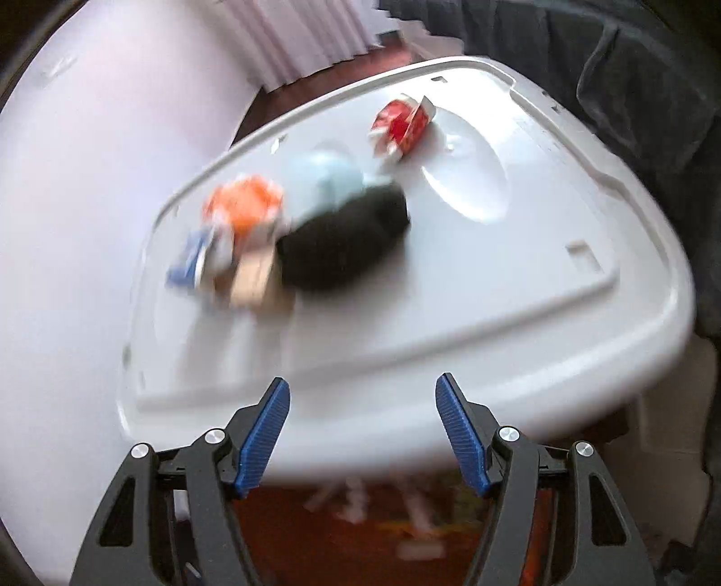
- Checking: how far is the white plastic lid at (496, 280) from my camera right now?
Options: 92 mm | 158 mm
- 158 mm
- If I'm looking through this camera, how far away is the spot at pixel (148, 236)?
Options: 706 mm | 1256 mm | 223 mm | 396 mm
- 396 mm
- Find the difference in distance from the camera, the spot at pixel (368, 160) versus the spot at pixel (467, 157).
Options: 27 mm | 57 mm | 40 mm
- 40 mm
